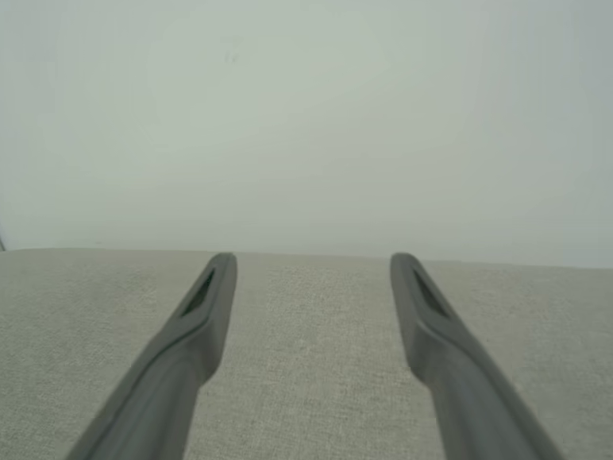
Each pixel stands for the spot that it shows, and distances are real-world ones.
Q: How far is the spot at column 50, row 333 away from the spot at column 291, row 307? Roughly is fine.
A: approximately 24 centimeters
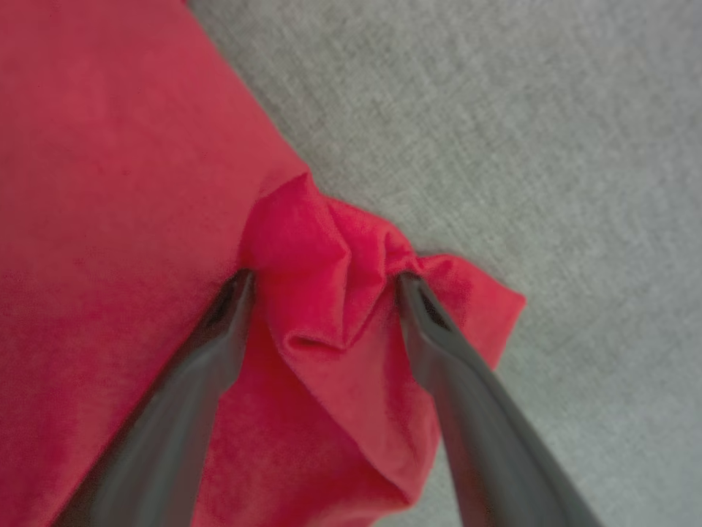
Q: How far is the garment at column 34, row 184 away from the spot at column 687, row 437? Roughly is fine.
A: approximately 25 centimeters
